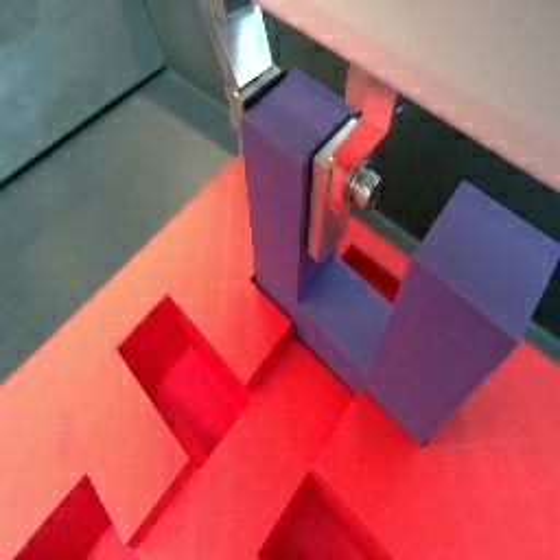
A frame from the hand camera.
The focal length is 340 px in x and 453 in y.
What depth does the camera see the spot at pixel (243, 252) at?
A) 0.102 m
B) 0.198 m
B
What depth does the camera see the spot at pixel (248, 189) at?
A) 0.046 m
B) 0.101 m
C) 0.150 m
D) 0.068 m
C
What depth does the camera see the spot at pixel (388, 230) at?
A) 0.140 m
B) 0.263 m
B
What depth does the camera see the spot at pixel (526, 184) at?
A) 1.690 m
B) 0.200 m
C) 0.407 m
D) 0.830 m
B
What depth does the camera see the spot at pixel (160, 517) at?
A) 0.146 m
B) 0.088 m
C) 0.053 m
A
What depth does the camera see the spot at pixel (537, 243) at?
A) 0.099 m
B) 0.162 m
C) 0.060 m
A
